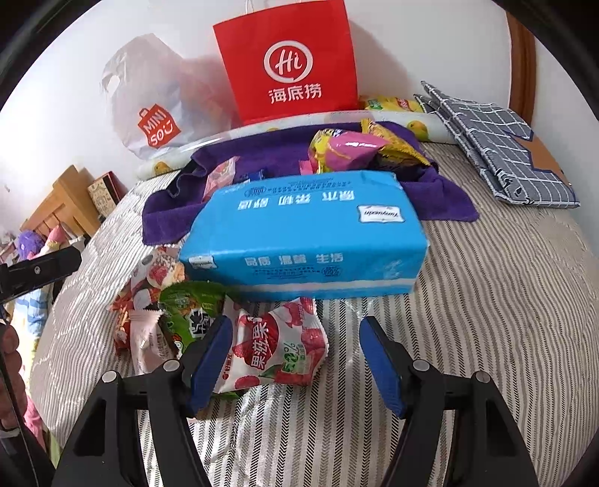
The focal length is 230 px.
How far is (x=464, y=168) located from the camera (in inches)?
10.24

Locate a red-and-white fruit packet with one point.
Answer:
(276,348)

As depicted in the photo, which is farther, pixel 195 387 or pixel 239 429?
pixel 239 429

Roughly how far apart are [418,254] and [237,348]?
0.369 ft

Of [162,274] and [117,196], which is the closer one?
[162,274]

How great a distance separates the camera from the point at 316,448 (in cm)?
9.8

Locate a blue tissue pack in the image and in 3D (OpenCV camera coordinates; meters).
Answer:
(307,231), at (0.006, -0.016, 0.129)

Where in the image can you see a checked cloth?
(498,146)

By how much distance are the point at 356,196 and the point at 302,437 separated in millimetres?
152

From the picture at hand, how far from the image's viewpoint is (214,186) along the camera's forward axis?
24.3 centimetres

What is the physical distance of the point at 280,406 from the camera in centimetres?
11.9

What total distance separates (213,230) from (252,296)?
54mm

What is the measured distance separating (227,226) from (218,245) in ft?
0.051

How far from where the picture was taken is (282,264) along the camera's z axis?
132mm

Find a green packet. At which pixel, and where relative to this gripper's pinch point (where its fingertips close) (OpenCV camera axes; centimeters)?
[192, 310], offset (-5.9, -0.8, -1.1)

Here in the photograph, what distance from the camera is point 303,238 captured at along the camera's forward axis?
127 millimetres

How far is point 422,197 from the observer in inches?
7.20

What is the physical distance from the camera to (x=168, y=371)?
69 millimetres

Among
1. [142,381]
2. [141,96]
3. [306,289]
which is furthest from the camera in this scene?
[141,96]

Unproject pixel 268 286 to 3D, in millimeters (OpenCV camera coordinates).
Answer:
(-18, 18, 152)

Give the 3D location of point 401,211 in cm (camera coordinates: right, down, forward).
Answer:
(6.4, -3.0, 12.8)
